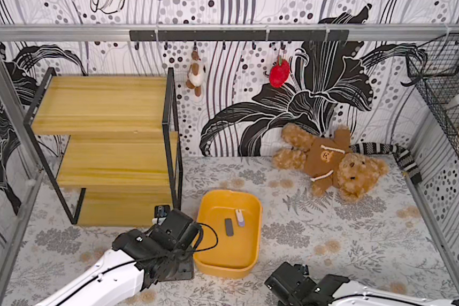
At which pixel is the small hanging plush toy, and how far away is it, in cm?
(196, 73), 94.7 cm
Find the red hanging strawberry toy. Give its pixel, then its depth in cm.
(278, 73), 96.1 cm
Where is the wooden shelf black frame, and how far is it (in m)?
(123, 138), 1.061 m
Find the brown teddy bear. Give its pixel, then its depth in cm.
(329, 161), 111.7 cm
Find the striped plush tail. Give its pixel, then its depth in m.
(405, 159), 1.235 m
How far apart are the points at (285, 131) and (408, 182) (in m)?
0.42
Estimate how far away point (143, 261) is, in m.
0.56
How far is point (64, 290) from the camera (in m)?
0.50
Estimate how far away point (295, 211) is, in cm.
110.3
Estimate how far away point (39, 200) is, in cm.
114.7
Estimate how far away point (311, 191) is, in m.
1.14
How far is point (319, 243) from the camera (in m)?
1.04
